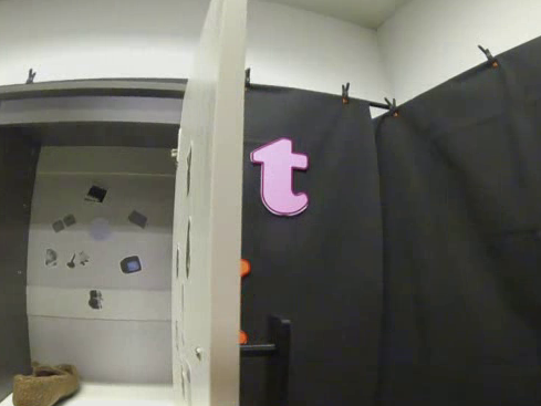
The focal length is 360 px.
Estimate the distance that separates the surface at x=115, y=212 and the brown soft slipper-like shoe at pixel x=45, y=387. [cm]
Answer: 45.7 cm
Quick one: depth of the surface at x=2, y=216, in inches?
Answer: 21.4 in
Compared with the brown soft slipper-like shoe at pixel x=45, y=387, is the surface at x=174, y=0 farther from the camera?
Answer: Yes
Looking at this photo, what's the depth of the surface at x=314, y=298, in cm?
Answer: 106.8 cm
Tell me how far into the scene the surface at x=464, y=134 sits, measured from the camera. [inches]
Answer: 42.0 in
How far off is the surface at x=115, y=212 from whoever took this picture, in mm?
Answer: 760 mm
